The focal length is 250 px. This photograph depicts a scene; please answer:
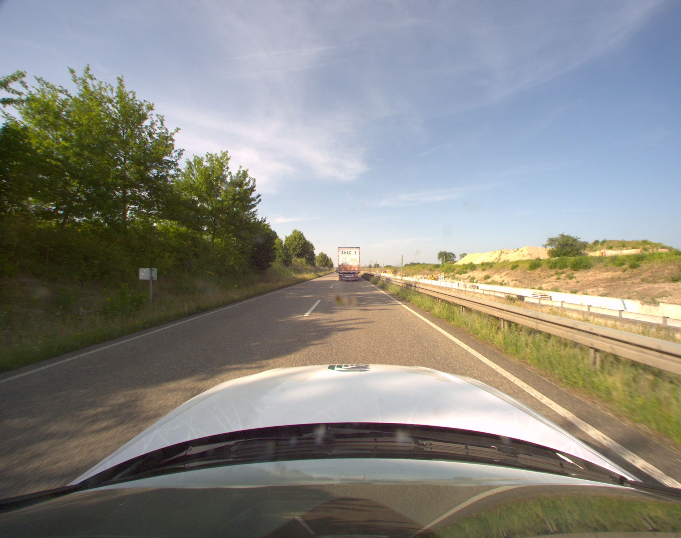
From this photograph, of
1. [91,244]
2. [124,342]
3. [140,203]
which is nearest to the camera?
[124,342]

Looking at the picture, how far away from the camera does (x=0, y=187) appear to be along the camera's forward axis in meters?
7.82

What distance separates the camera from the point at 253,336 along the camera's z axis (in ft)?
19.3

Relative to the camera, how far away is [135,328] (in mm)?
6617

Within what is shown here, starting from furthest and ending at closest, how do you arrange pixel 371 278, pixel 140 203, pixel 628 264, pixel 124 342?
pixel 628 264 > pixel 371 278 > pixel 140 203 > pixel 124 342

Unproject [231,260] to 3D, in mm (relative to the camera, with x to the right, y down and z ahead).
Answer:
(-9434, -544, 21086)

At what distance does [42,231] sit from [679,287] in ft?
189

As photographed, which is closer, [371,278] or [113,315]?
[113,315]

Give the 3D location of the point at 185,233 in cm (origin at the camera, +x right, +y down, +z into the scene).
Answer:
(-1142, -241, 1817)

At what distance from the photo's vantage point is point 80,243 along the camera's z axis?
10661mm

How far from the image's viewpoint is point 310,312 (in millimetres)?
8979

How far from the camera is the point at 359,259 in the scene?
2955 cm

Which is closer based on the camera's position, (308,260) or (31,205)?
(31,205)

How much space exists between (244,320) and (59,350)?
3.77m

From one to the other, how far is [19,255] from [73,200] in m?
2.39

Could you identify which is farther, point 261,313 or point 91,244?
point 91,244

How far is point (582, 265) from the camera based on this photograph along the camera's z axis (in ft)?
164

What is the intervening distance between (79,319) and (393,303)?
10.6 meters

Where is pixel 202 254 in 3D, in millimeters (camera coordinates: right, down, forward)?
(-9308, -806, 16665)

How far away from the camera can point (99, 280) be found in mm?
10133

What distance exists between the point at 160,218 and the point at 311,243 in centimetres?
6056

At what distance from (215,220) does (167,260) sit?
6.13 metres

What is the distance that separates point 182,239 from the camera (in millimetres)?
16460
